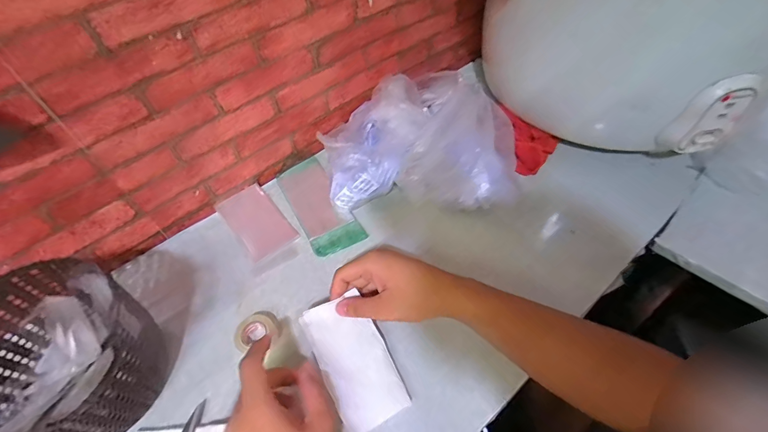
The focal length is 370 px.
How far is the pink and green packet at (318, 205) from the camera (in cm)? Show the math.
Edge pixels: (299, 163), (344, 249)
True span ≈ 13.9 cm
Span in pixels = √((344 - 299)² + (249 - 163)²) = 97 px
Distance = focal length × true span / span in pixels = 370 × 13.9 / 97 = 53.0 cm
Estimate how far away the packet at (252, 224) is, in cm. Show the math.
Edge pixels: (236, 193), (279, 253)
True span ≈ 10.2 cm
Span in pixels = √((279 - 236)² + (253 - 193)²) = 74 px
Distance = focal length × true span / span in pixels = 370 × 10.2 / 74 = 51.0 cm
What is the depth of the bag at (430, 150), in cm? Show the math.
Edge pixels: (317, 136), (513, 136)
True span ≈ 27.7 cm
Span in pixels = 513 - 317 = 196 px
Distance = focal length × true span / span in pixels = 370 × 27.7 / 196 = 52.3 cm
